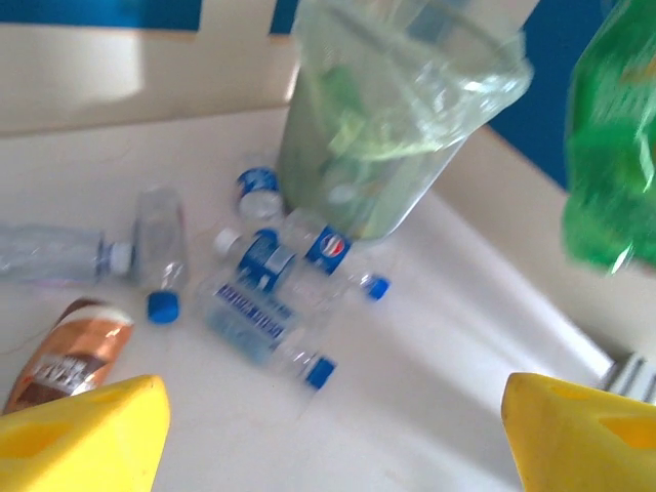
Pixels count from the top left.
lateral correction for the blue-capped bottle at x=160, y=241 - Left.
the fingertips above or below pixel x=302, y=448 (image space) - Above.
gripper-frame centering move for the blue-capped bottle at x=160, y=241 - 18.4 centimetres left, then 11.1 centimetres down.
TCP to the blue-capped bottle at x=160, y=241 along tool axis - 31.9 centimetres.
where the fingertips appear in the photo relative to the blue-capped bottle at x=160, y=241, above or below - Below.
